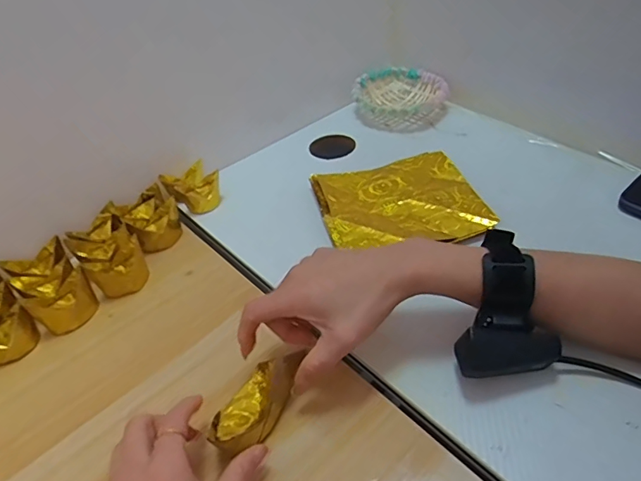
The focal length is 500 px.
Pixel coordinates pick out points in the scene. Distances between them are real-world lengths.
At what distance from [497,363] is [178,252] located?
0.342 metres

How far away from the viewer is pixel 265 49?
75.0 cm

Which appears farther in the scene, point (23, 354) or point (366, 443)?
point (23, 354)

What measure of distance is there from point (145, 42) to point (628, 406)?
0.805 m

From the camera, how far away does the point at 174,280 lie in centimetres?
51.1

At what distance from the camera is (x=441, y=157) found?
556 millimetres

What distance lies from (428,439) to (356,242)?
0.643 ft

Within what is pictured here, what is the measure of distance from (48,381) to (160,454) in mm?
194

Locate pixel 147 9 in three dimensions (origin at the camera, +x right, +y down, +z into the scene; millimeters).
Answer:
(-259, -348, 774)

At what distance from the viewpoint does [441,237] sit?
1.556ft

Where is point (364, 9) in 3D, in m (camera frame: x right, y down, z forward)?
(0.057, -0.294, 0.629)

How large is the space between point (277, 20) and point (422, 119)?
0.254 metres

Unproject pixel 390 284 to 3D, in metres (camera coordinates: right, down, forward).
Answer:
(0.049, 0.031, 0.345)

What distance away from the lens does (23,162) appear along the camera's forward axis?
56.6 cm

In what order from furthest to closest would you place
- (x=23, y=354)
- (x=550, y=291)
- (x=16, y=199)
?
1. (x=16, y=199)
2. (x=23, y=354)
3. (x=550, y=291)

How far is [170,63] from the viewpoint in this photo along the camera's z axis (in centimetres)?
81.1

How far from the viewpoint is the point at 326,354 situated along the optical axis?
13.49 inches

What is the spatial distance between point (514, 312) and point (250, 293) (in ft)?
0.787

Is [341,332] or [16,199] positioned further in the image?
[16,199]

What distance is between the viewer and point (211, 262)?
51.8cm

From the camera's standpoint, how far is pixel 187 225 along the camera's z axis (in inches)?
22.51

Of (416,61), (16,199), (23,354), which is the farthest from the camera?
(416,61)

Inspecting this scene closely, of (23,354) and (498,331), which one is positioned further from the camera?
(23,354)
